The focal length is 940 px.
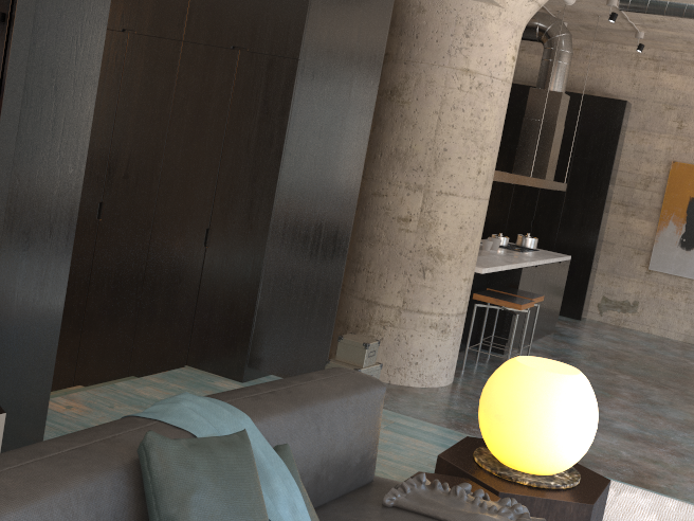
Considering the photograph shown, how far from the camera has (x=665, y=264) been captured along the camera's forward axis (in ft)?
40.9

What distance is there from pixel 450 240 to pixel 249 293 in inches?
106

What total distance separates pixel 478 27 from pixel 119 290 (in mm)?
3452

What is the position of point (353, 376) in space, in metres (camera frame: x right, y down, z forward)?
(0.02, 0.34, 2.78)

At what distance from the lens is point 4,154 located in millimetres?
3177

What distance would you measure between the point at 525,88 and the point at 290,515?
11.4 m

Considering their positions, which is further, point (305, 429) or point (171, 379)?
point (171, 379)

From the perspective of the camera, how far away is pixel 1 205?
3216 mm

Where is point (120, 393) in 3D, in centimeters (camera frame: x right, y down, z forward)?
(-106, 62, 449)

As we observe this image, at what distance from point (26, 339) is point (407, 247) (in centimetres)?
417

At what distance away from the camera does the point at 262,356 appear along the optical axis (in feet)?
16.9

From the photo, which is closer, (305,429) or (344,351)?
(305,429)

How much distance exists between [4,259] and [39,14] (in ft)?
2.74

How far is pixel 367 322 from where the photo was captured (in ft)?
24.4

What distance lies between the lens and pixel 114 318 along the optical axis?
538cm

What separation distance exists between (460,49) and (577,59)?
252 inches

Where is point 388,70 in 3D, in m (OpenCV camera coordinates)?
(0.33, -1.50, 7.39)

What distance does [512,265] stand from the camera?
886 centimetres

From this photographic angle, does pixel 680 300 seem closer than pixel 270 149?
No

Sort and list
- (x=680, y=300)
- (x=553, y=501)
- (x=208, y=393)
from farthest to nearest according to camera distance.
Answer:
(x=680, y=300) → (x=208, y=393) → (x=553, y=501)

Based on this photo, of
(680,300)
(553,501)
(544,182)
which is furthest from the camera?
(680,300)

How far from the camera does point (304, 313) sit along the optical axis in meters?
5.49

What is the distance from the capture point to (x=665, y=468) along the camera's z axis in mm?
6411
